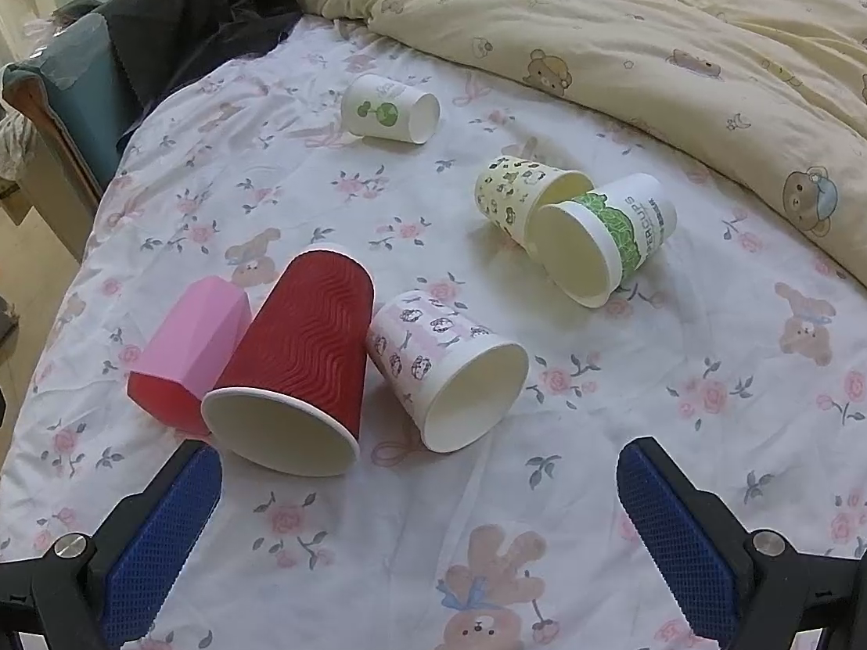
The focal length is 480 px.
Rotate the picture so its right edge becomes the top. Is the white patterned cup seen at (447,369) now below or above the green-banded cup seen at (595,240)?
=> below
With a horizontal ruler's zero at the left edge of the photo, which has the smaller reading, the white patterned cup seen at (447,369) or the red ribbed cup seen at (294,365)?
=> the red ribbed cup
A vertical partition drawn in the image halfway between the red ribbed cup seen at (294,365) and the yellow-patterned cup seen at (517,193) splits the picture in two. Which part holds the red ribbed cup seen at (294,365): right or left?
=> left
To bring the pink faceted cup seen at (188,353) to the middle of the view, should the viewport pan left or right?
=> left
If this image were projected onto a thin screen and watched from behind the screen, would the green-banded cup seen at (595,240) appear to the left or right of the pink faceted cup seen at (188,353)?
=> left
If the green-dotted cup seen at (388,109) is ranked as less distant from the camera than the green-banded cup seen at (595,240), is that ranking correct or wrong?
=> wrong
